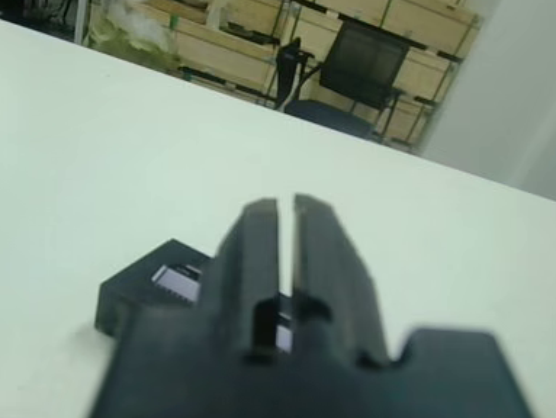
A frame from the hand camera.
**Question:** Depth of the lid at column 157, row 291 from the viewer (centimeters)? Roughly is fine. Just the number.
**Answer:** 18

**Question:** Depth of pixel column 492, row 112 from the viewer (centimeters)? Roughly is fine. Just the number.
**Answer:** 253

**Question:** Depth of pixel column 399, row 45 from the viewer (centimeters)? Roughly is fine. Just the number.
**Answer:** 237

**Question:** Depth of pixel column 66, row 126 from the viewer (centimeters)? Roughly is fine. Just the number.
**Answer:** 37

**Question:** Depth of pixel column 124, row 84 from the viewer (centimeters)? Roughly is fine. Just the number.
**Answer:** 52

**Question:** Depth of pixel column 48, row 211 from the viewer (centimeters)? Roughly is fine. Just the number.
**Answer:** 25

